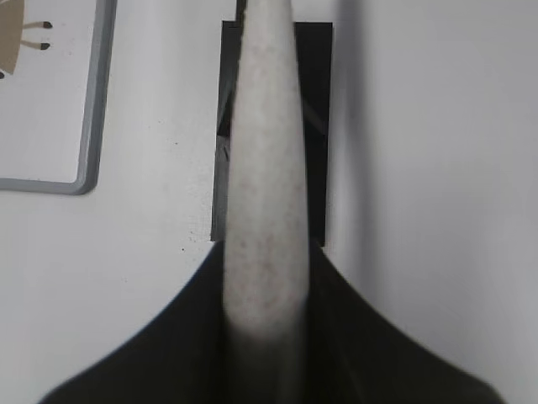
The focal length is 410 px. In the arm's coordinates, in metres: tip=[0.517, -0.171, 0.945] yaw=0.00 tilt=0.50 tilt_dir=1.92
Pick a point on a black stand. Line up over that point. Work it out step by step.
Black stand: pixel (319, 126)
Where the gripper would land: (266, 273)
Offset right in the image ~ 0.011 m
Offset up in the image ~ 0.067 m
Image right, in the arm's axes = (cos(yaw), sin(yaw)) = (cos(0.00), sin(0.00)) = (1.000, 0.000)
Image up, in the arm's axes = (-sin(yaw), cos(yaw)) = (0.000, 1.000)
Move = offset right * image right + offset up * image up = 0.011 * (1.000, 0.000) + 0.067 * (0.000, 1.000) = (0.011, 0.067) m
New position = tip + move = (0.517, -0.171) + (0.011, 0.067) = (0.528, -0.104) m
Distance to move = sqrt(0.011**2 + 0.067**2) = 0.068 m
Lined up to begin with (within 0.02 m)? 0.068 >= 0.02, so no
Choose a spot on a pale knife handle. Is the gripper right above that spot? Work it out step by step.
Pale knife handle: pixel (264, 168)
Where the gripper would land: (266, 273)
Offset right in the image ~ 0.005 m
Offset up in the image ~ 0.027 m
Image right, in the arm's axes = (cos(yaw), sin(yaw)) = (cos(0.00), sin(0.00)) = (1.000, 0.000)
Image up, in the arm's axes = (-sin(yaw), cos(yaw)) = (0.000, 1.000)
Move = offset right * image right + offset up * image up = 0.005 * (1.000, 0.000) + 0.027 * (0.000, 1.000) = (0.005, 0.027) m
New position = tip + move = (0.517, -0.171) + (0.005, 0.027) = (0.522, -0.144) m
Distance to move = sqrt(0.005**2 + 0.027**2) = 0.027 m
Lined up (within 0.02 m)? 0.027 >= 0.02, so no
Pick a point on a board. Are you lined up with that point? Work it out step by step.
Board: pixel (51, 126)
Where the gripper would land: (266, 273)
Offset right in the image ~ -0.180 m
Offset up in the image ~ 0.075 m
Image right, in the arm's axes = (cos(yaw), sin(yaw)) = (cos(0.00), sin(0.00)) = (1.000, 0.000)
Image up, in the arm's axes = (-sin(yaw), cos(yaw)) = (0.000, 1.000)
Move = offset right * image right + offset up * image up = -0.180 * (1.000, 0.000) + 0.075 * (0.000, 1.000) = (-0.180, 0.075) m
New position = tip + move = (0.517, -0.171) + (-0.180, 0.075) = (0.337, -0.096) m
Distance to move = sqrt((-0.180)**2 + 0.075**2) = 0.195 m
Lined up (within 0.02 m)? 0.195 >= 0.02, so no
